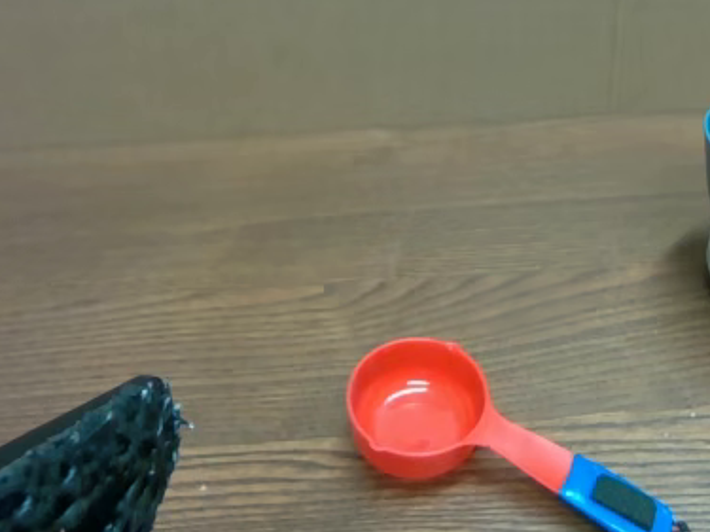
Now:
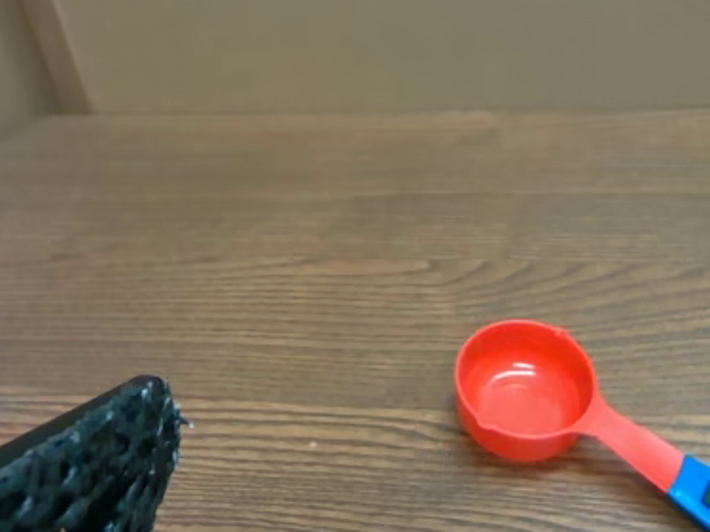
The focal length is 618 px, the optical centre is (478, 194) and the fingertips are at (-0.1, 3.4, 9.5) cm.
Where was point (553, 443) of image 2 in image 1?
[449, 458]
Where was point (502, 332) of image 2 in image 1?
[395, 351]
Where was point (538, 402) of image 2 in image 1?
[433, 418]
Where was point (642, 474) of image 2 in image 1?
[535, 478]
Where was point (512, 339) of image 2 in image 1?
[405, 358]
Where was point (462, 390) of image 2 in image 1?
[355, 415]
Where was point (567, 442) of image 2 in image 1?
[462, 454]
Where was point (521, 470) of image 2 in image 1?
[419, 488]
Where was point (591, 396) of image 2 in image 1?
[483, 407]
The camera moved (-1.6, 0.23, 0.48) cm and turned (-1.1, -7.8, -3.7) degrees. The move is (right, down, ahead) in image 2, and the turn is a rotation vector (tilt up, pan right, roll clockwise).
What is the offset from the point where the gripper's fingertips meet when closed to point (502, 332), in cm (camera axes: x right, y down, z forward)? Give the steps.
Match in image 1: (395, 351)
Lens distortion: small
With the camera's turn undone = (395, 351) rotated by (1.1, 7.8, 3.7) degrees = (470, 334)
Shift in x = 470 - 502 = -32 px
Pixels from centre = 470 - 478 = -8 px
Depth = (focal length · move right - pixels from centre · move ahead) / shift = (618 · (-1.6) - (-8) · 0.48) / (-32) = (-988.8 - (-3.84)) / (-32) = -984.96 / (-32) = 30.8 cm
Right of the camera = (x - centre x) · depth / focal length = (502 - 478) · 30.8 / 618 = 1.2 cm
Down from the camera = (y - centre y) · depth / focal length = (332 - 194) · 30.8 / 618 = 6.9 cm
Offset = (right, down, depth) - fingertips = (1.2, 6.9, 30.8) - (-0.1, 3.4, 9.5) = (1.3, 3.5, 21.3) cm
Would closing now pinch that exact spot? no
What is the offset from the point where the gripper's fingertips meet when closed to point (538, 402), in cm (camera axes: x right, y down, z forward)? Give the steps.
Match in image 1: (433, 418)
Lens distortion: small
With the camera's turn undone = (433, 418) rotated by (1.1, 7.8, 3.7) degrees = (503, 404)
Shift in x = 503 - 538 = -35 px
Pixels from centre = 503 - 478 = 25 px
Depth = (focal length · move right - pixels from centre · move ahead) / shift = (618 · (-1.6) - 25 · 0.48) / (-35) = (-988.8 - 12) / (-35) = -1000.8 / (-35) = 28.6 cm
Right of the camera = (x - centre x) · depth / focal length = (538 - 478) · 28.6 / 618 = 2.8 cm
Down from the camera = (y - centre y) · depth / focal length = (402 - 194) · 28.6 / 618 = 9.6 cm
Offset = (right, down, depth) - fingertips = (2.8, 9.6, 28.6) - (-0.1, 3.4, 9.5) = (2.9, 6.2, 19.1) cm
Would closing now pinch that exact spot? no
